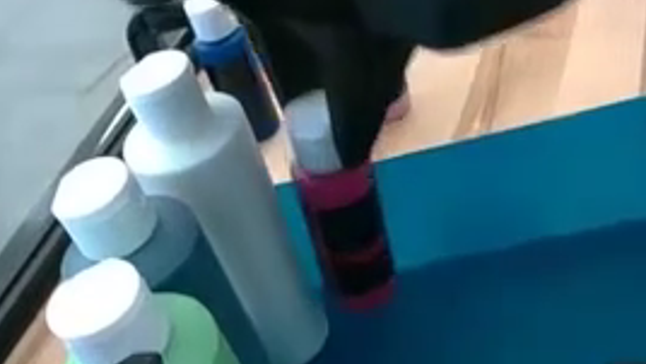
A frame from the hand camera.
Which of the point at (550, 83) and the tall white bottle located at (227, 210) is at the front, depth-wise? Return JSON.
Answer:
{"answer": "tall white bottle located at (227, 210)"}
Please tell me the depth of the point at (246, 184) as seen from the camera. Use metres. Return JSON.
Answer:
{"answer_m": 0.304}
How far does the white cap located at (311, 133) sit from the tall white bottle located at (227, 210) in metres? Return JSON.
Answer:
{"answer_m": 0.044}
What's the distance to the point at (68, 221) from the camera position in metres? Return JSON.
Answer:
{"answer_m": 0.239}
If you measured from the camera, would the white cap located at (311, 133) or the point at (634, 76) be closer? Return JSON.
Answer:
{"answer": "white cap located at (311, 133)"}
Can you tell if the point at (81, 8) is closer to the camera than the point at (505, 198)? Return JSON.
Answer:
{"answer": false}
